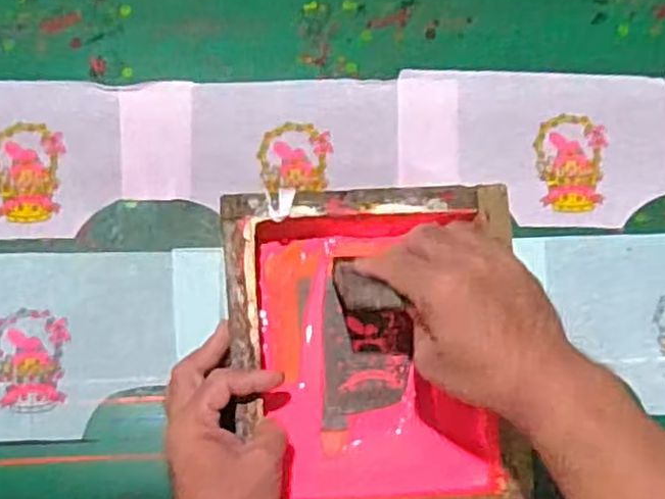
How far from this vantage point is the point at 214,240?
23.83 inches

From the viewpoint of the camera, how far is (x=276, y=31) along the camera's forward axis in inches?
25.83

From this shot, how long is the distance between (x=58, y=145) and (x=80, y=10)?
11.8 cm

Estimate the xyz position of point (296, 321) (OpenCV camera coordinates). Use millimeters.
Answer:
(-31, 63, 594)

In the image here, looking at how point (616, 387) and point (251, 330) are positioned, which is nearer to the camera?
point (616, 387)

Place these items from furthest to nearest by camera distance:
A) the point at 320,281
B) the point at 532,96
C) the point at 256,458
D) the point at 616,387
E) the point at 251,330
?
the point at 532,96, the point at 320,281, the point at 251,330, the point at 256,458, the point at 616,387

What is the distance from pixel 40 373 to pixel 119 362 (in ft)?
0.210

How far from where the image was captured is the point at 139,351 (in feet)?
1.882

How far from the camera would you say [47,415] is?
0.547 meters

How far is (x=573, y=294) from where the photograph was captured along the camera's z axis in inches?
24.64

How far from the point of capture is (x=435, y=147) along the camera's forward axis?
2.111ft

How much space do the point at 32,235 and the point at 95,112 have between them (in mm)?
117

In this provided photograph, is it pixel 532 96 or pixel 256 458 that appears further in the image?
pixel 532 96

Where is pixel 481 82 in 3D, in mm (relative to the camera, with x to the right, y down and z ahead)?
(123, -136, 662)

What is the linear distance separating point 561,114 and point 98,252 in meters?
0.412

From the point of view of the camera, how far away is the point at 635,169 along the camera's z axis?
0.661 m

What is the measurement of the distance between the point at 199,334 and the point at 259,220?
106 mm

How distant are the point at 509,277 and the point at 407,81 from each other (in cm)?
24.5

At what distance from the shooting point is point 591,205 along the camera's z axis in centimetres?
64.6

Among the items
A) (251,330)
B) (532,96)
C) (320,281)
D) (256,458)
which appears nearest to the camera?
(256,458)

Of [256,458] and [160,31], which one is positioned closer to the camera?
[256,458]

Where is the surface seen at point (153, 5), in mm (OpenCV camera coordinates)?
(-156, -203, 650)

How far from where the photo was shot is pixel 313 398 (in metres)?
0.578
